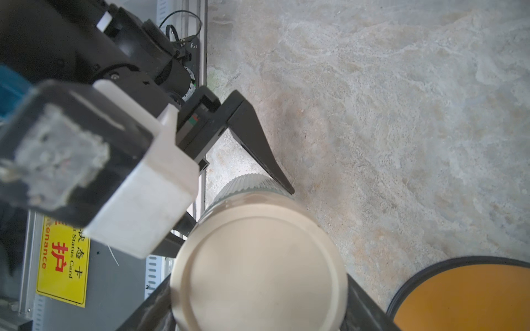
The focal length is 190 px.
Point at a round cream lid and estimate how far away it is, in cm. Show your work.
Pixel: (258, 275)
Endpoints: (174, 261), (342, 261)
Span in the image = 342 − 174 = 168 px
Physical span ≈ 6.9 cm
Distance = focal length × physical span ÷ span in the image = 190 × 6.9 ÷ 168 = 7.8 cm
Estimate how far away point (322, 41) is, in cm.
31.4
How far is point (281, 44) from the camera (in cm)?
33.7
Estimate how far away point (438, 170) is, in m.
0.247
